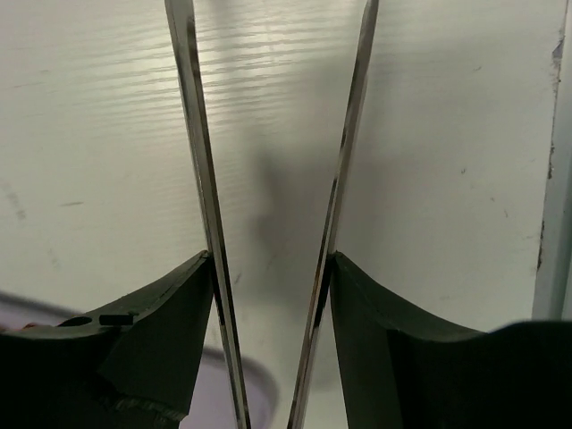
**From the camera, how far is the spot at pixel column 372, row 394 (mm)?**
Roughly 78 mm.

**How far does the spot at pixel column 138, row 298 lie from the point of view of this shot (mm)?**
92 mm or so.

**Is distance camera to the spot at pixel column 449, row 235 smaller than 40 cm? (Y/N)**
Y.

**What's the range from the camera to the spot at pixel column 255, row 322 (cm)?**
Depth: 21.1 cm.

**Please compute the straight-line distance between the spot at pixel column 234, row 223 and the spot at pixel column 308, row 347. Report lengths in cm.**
Just about 9.1 cm.

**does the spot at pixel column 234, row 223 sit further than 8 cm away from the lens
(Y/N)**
Y.

